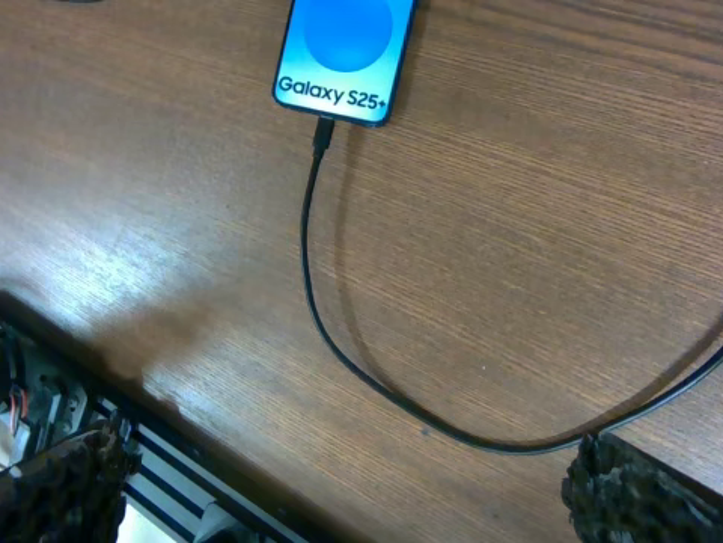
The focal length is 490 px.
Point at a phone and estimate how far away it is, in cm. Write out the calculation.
Pixel: (347, 35)
Opposite edges: (285, 39), (401, 65)
Span in the image = sqrt((401 - 285)^2 + (65 - 39)^2) = 119 px
Actual span: about 7.6 cm
Distance = focal length * actual span / span in the image = 490 * 7.6 / 119 = 31.3 cm
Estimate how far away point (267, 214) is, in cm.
34.0
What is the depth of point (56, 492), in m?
0.07
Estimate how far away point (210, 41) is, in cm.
36.6
